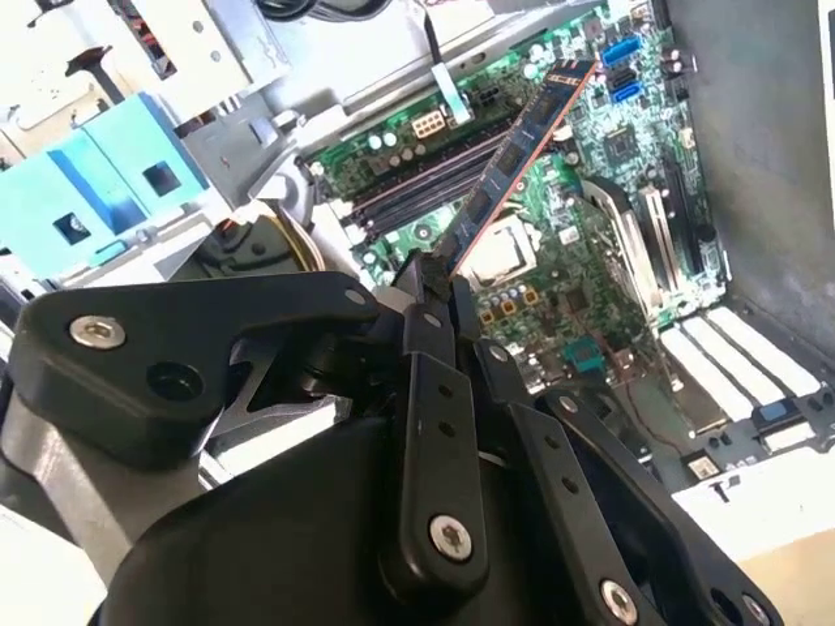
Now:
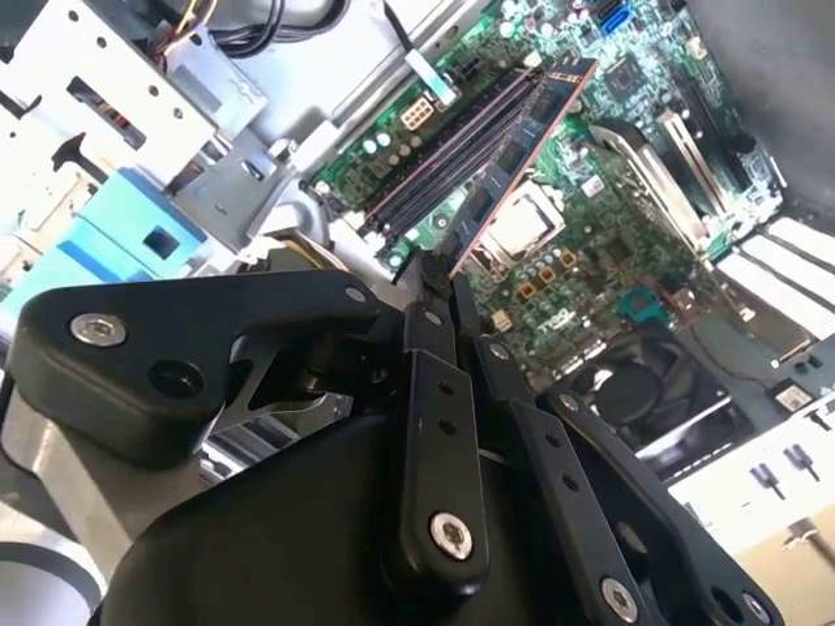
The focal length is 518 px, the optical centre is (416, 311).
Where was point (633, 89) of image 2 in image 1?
[625, 158]
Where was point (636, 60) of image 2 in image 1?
[634, 133]
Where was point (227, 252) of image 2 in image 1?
[225, 206]
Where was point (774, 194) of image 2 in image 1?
[719, 285]
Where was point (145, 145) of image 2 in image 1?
[172, 77]
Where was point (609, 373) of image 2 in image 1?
hidden
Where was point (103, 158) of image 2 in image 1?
[124, 77]
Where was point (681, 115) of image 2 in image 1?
[661, 193]
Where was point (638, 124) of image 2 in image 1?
[624, 190]
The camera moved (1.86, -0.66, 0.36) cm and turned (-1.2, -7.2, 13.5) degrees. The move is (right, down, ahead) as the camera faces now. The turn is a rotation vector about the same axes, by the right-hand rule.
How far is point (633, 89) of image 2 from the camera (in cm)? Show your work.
Same point in image 1: (625, 158)
Lens distortion: small
Corrected for the turn = (625, 158) rotated by (1.2, 7.2, -13.5) degrees = (660, 82)
Disparity in x = 660 - 633 = 27 px
Pixels from centre = 660 - 416 = 244 px
Depth = (focal length × move right - pixels from centre × move ahead) / disparity = (518 × 1.86 - 244 × 0.36) / 27 = (963.48 - 87.84) / 27 = 875.64 / 27 = 32.4 cm
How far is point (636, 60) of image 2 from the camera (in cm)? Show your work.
Same point in image 1: (634, 133)
Lens distortion: small
Corrected for the turn = (634, 133) rotated by (1.2, 7.2, -13.5) degrees = (663, 53)
Disparity in x = 663 - 636 = 27 px
Pixels from centre = 663 - 416 = 247 px
Depth = (focal length × move right - pixels from centre × move ahead) / disparity = (518 × 1.86 - 247 × 0.36) / 27 = (963.48 - 88.92) / 27 = 874.56 / 27 = 32.4 cm
